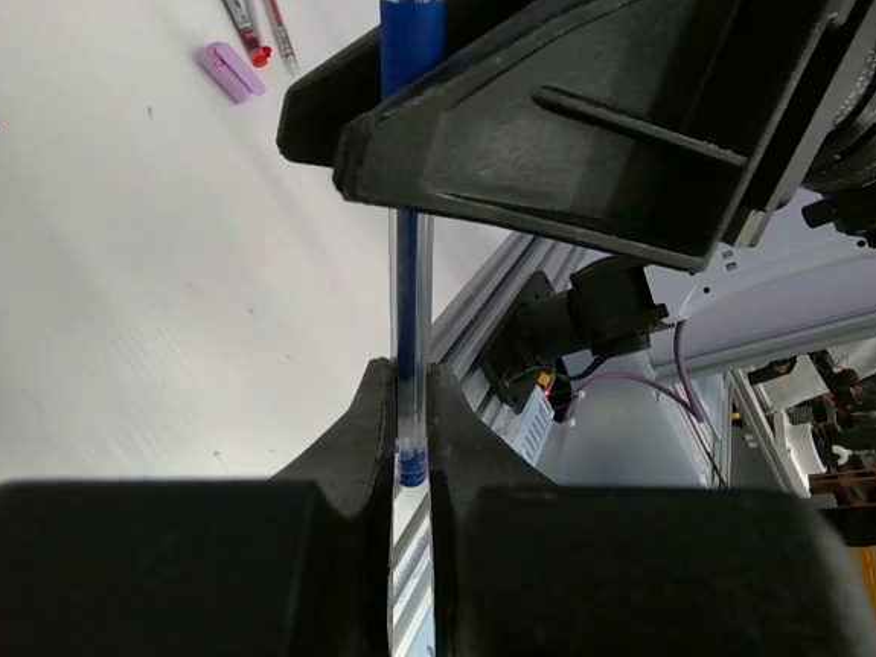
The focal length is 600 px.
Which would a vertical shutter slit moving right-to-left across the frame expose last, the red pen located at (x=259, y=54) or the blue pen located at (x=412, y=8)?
the red pen
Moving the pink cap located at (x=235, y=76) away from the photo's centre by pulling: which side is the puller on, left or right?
left
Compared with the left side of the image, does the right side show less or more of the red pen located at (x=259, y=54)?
less
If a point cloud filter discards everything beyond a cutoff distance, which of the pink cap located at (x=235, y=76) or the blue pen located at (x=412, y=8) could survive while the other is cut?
the blue pen
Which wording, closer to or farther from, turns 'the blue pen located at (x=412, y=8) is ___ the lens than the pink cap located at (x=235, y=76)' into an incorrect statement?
farther from
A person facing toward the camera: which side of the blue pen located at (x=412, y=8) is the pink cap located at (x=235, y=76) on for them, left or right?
right
